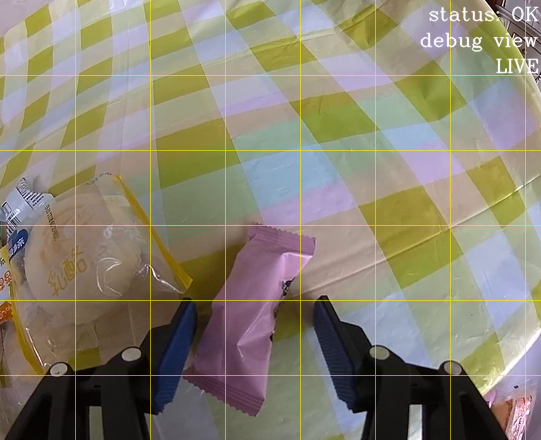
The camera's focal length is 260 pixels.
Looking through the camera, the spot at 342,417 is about 95 millimetres away.
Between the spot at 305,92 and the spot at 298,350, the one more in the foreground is the spot at 298,350.
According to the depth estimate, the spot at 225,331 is 96 millimetres from the camera.
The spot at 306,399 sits 101 millimetres from the camera.
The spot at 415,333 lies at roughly 114 millimetres from the camera.
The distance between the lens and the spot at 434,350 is 108 millimetres.
